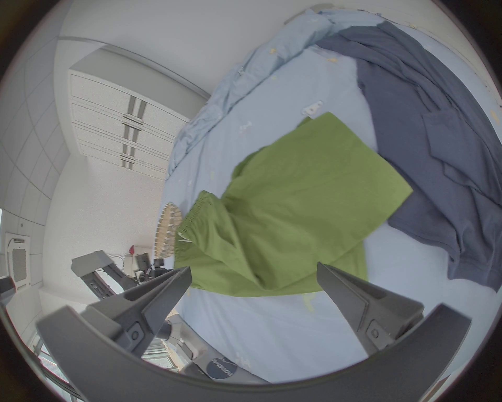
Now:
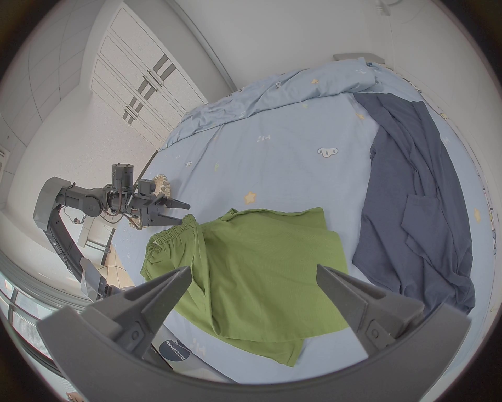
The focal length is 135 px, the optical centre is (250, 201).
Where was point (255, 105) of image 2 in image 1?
[227, 101]
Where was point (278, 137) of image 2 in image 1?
[258, 119]
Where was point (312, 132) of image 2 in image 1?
[289, 97]
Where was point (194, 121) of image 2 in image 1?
[182, 141]
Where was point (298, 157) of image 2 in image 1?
[284, 128]
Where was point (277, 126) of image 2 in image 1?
[254, 109]
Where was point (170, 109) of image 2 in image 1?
[159, 141]
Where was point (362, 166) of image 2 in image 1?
[357, 105]
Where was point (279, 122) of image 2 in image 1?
[255, 104]
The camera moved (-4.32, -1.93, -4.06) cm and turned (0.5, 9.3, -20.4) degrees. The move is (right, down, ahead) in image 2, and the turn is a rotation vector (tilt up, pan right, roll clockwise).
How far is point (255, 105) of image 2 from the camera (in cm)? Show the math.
Match in image 1: (227, 101)
Lens distortion: too large to triangulate
Depth ≈ 57.0 cm
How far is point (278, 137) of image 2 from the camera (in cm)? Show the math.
Match in image 1: (258, 119)
Lens distortion: too large to triangulate
Depth ≈ 41.8 cm
